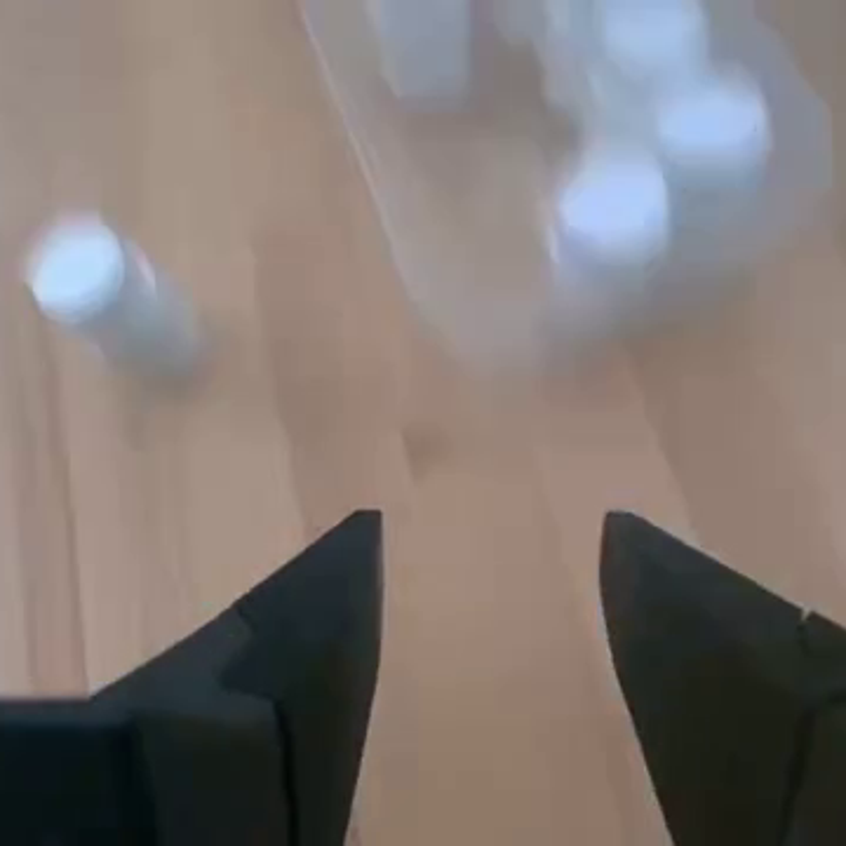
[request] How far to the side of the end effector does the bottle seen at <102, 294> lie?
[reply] 11.9 cm left
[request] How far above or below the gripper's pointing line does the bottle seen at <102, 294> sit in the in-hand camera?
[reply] 0.5 cm up
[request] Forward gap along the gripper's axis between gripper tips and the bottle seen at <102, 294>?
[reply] 16.4 cm
